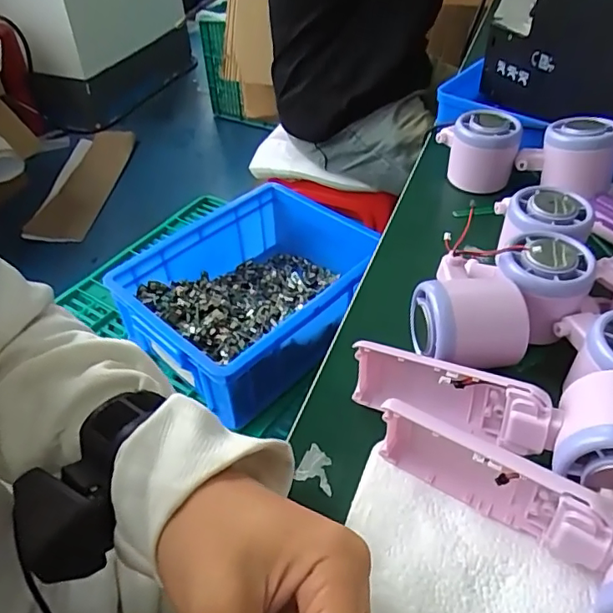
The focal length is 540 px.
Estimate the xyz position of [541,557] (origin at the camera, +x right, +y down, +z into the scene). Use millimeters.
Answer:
(108, 115, 246)

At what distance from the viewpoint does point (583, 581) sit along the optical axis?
0.239 meters

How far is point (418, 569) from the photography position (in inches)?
9.61

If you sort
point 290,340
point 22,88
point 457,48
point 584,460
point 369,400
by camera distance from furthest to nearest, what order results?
point 22,88, point 457,48, point 290,340, point 369,400, point 584,460

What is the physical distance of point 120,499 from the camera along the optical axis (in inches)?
9.56

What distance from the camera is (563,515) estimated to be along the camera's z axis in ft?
0.723

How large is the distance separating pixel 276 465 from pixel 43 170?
6.345ft

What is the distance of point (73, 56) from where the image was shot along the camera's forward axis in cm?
182.8

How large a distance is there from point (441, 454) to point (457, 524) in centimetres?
3.3

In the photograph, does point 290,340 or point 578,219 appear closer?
point 578,219

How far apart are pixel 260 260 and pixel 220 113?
136.5 cm

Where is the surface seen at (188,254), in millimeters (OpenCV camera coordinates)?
(-179, -79, 811)

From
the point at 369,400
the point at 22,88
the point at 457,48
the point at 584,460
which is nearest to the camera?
the point at 584,460

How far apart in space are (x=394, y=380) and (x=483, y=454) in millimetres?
76

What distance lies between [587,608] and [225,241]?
0.716 m

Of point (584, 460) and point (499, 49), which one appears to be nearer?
point (584, 460)

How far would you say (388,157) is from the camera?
0.898 meters

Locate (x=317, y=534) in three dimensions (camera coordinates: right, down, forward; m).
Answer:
(0.004, 0.087, 0.205)

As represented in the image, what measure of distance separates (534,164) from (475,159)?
5.6 cm

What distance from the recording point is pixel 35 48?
1.821 meters

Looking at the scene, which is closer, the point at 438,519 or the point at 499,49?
the point at 438,519

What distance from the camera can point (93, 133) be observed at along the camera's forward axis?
77.23 inches

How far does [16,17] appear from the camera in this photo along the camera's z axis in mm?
1764
